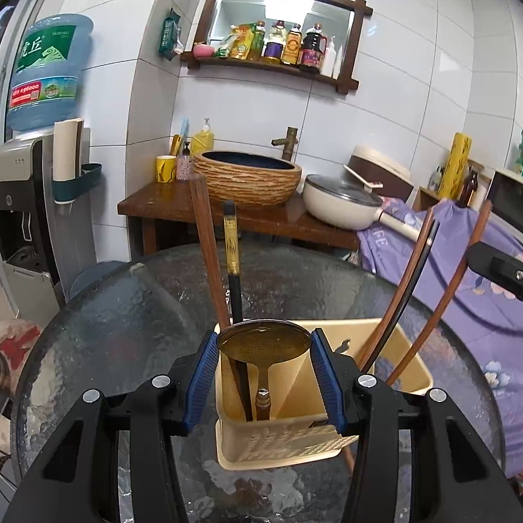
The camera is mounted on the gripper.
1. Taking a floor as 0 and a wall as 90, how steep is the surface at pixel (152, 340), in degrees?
About 0°
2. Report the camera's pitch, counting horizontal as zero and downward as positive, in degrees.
About 31°
